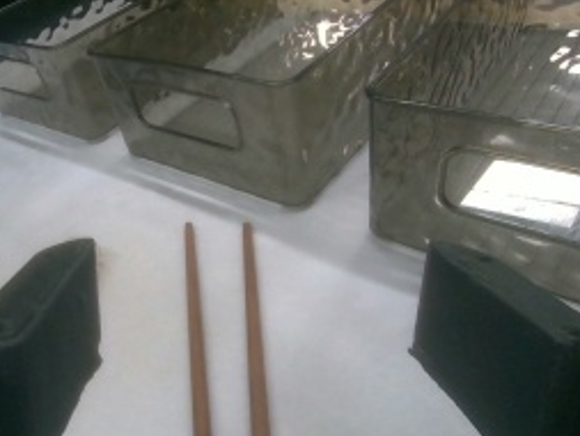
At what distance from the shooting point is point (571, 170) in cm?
18.0

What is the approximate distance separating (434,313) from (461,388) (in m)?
0.014

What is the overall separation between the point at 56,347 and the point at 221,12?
14.86 inches

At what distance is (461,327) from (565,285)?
144 mm

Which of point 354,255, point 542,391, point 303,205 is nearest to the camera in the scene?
point 542,391

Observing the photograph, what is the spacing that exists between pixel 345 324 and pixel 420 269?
46mm

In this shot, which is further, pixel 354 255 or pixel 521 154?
pixel 354 255

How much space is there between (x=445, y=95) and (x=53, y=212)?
0.245 meters

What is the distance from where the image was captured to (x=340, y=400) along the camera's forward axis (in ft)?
0.630

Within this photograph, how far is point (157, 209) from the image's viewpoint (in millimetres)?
293

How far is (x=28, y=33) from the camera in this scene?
0.435m

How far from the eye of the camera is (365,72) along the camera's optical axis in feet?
0.932

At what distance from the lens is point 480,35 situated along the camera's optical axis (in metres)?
0.318

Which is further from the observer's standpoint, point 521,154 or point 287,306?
point 287,306

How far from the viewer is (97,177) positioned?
329mm

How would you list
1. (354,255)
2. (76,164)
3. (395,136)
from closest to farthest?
(395,136) → (354,255) → (76,164)

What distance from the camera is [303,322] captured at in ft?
0.726

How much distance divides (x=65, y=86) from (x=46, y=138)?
0.214 ft

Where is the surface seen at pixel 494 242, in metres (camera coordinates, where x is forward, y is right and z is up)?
(0.216, 0.081, -0.010)

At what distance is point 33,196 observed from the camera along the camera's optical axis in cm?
32.1

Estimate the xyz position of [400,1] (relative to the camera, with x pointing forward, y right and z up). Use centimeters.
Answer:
(29.3, 5.9, 12.0)

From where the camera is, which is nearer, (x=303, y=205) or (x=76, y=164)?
(x=303, y=205)

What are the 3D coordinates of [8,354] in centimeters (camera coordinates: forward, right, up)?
(5.8, -3.6, -1.7)
